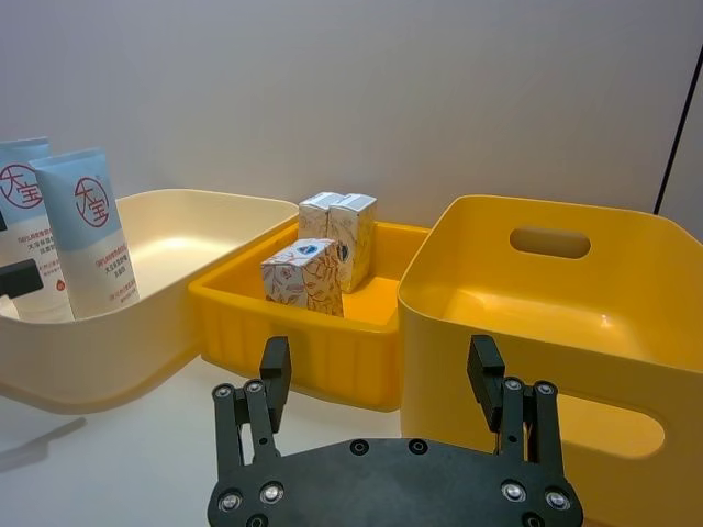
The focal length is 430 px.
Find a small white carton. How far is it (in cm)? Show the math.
Position in the image: (353, 214)
Edge pixels: (345, 291), (354, 195)
Apparent span = √((354 - 345)² + (291 - 195)²) = 96 px
Actual span ≈ 10.9 cm
Depth = focal length · actual span / apparent span = 430 · 10.9 / 96 = 48.8 cm
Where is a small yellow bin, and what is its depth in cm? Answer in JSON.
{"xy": [345, 359], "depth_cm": 31.4}
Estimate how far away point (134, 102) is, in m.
0.601
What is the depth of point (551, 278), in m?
0.472
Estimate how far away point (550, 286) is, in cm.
47.4
